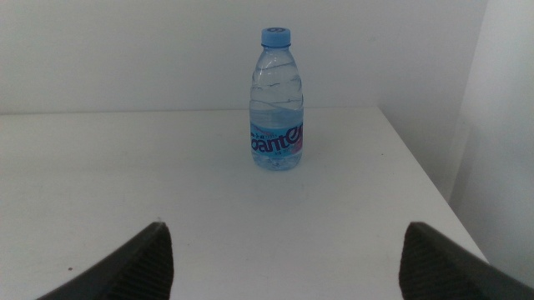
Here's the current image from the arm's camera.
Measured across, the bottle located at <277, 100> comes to 5.9cm.
